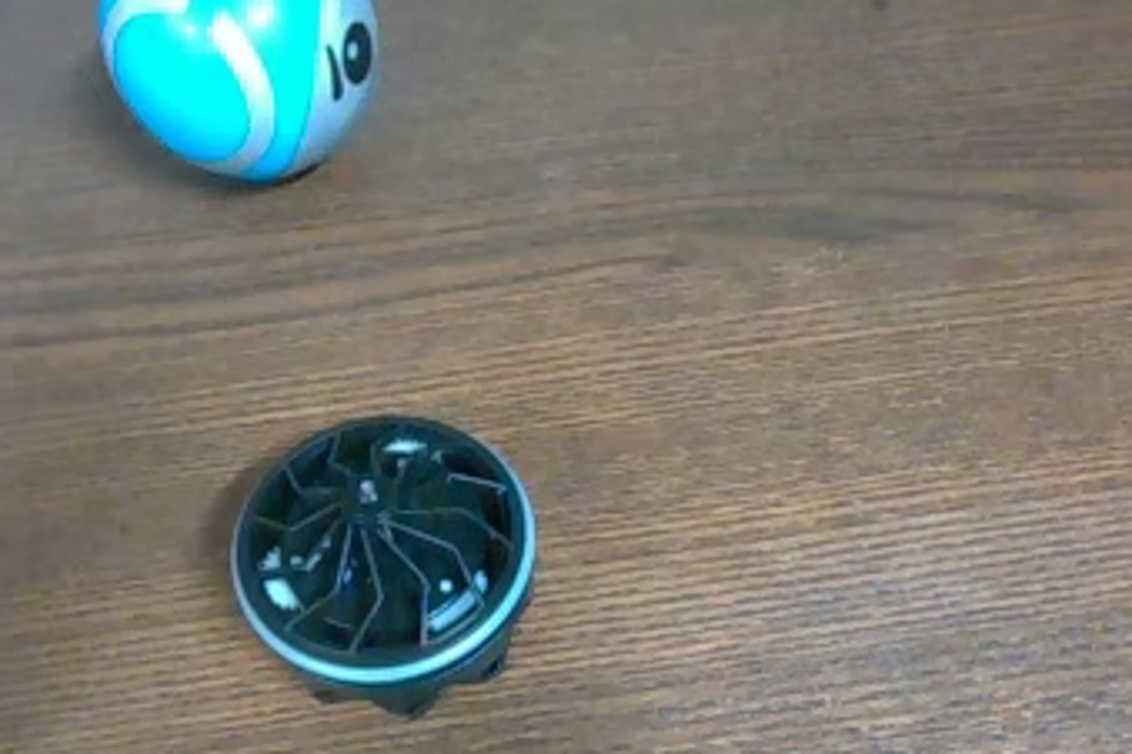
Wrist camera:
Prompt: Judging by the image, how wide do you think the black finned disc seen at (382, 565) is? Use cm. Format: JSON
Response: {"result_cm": 5.3}

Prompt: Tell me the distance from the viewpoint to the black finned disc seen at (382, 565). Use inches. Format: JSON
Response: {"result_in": 7.3}

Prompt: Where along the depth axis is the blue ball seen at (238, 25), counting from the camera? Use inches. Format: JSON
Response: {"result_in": 8.6}

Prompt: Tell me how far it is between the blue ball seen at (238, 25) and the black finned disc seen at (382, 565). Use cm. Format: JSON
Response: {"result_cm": 11.9}

